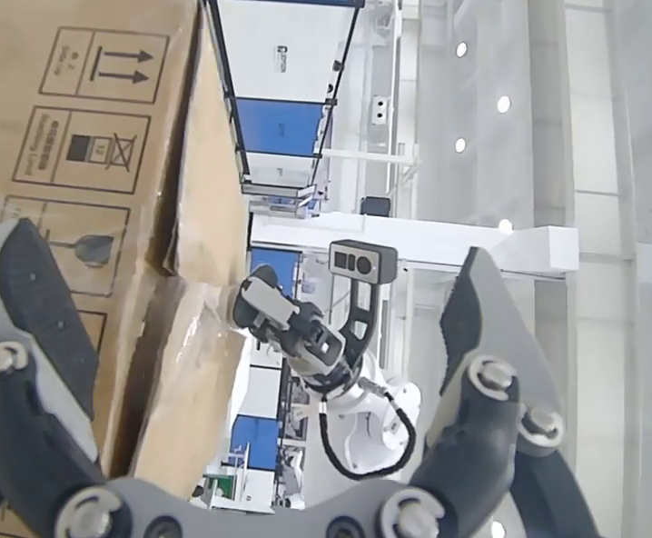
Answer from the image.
Input: Quick check: how far is point (250,29) from point (643,474), in centimetres?
Output: 603 centimetres.
Input: Depth to point (643,474), please. Measure in centimetres.
Output: 520 centimetres.
Input: What's the depth of point (606,314) in this frame, in centimetres?
Output: 556 centimetres.
